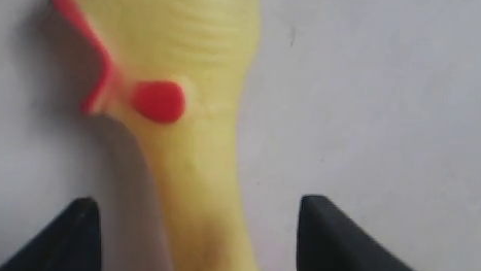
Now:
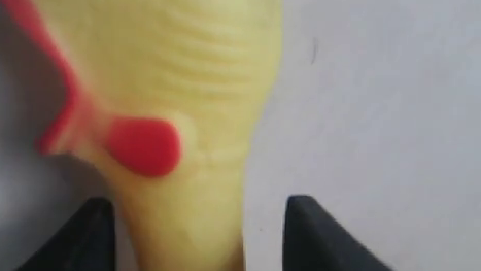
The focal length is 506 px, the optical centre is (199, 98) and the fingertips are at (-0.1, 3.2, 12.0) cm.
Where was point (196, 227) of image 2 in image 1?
[200, 163]
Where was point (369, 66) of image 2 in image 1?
[338, 49]
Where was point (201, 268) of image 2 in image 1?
[206, 195]
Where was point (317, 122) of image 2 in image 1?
[298, 95]
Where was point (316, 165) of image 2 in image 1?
[299, 131]
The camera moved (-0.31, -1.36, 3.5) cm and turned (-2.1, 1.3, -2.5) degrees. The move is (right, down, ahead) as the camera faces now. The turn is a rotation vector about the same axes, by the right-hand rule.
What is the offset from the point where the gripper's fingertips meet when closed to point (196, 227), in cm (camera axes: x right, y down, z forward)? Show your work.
Same point in image 1: (200, 163)
Lens distortion: small
Corrected for the turn = (200, 163) rotated by (2.1, -1.3, 2.5) degrees = (186, 144)
Parallax in y = 144 − 227 = -83 px
Pixels from centre = 144 − 98 = 46 px
Depth = (focal length × move down − pixels from centre × move ahead) ÷ parallax = (506 × (-1.36) − 46 × 3.5) ÷ (-83) = (-688.16 − 161) ÷ (-83) = -849.16 ÷ (-83) = 10.2 cm
Right of the camera = (x − centre x) × depth ÷ focal length = (196 − 199) × 10.2 ÷ 506 = -0.1 cm
Down from the camera = (y − centre y) × depth ÷ focal length = (227 − 98) × 10.2 ÷ 506 = 2.6 cm
Offset = (right, down, depth) − fingertips = (-0.1, 2.6, 10.2) − (-0.1, 3.2, 12.0) = (0.0, -0.6, -1.8) cm
Is that point where the fingertips would close? maybe
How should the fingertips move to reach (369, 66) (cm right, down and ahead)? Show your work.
Same point in image 1: (338, 49)
Lens distortion: small
Corrected for the turn = (338, 49) rotated by (2.1, -1.3, 2.5) degrees = (329, 36)
Parallax in x = 329 − 369 = -40 px
Pixels from centre = 329 − 199 = 130 px
Depth = (focal length × move right − pixels from centre × move ahead) ÷ parallax = (506 × (-0.31) − 130 × 3.5) ÷ (-40) = (-156.86 − 455) ÷ (-40) = -611.86 ÷ (-40) = 15.3 cm
Right of the camera = (x − centre x) × depth ÷ focal length = (369 − 199) × 15.3 ÷ 506 = 5.1 cm
Down from the camera = (y − centre y) × depth ÷ focal length = (66 − 98) × 15.3 ÷ 506 = -1.0 cm
Offset = (right, down, depth) − fingertips = (5.1, -1.0, 15.3) − (-0.1, 3.2, 12.0) = (5.2, -4.2, 3.3) cm
Is that point where the fingertips would close? no
